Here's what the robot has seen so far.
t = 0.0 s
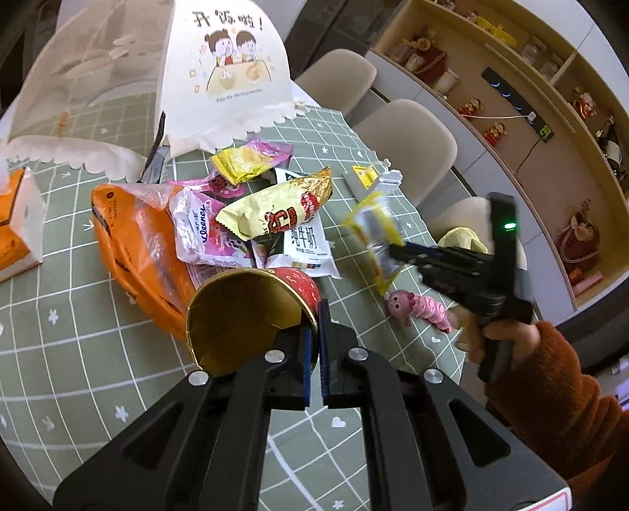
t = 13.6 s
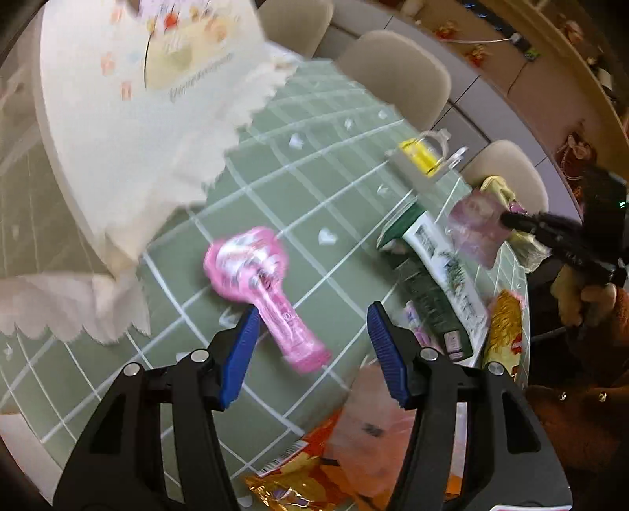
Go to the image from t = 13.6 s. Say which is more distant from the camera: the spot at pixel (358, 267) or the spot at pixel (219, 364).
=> The spot at pixel (358, 267).
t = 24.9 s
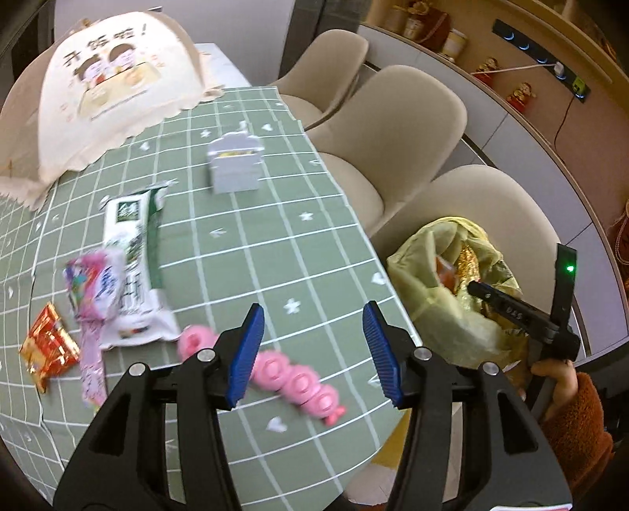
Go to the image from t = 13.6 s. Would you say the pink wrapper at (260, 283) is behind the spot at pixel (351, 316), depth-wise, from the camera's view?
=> nope
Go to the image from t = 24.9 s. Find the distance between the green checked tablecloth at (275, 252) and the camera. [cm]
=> Estimated at 24.0 cm.
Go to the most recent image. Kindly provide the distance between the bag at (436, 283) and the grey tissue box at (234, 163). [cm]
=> Estimated: 24.7 cm.
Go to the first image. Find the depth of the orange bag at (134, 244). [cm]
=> Depth: 13.5 cm.
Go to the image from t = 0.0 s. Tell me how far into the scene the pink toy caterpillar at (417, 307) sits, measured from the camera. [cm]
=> I'd estimate 28.8 cm.
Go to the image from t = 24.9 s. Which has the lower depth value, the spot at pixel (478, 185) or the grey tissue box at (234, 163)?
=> The grey tissue box at (234, 163), by the look of it.
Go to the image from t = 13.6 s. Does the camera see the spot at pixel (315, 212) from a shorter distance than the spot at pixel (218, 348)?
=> nope
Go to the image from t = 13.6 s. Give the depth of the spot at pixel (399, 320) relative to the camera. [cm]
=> Around 18.2 cm.
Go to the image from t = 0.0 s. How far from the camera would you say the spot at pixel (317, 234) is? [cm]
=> I'd estimate 26.7 cm.
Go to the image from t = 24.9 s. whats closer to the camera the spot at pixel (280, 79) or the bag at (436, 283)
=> Going with the bag at (436, 283).
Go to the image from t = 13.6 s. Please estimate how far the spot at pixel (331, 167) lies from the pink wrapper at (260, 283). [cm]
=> It comes to 14.5 cm.
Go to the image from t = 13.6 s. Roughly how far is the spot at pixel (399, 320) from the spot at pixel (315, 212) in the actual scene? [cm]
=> Looks like 11.2 cm.
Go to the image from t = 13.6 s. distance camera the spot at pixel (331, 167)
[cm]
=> It's 22.7 cm away.
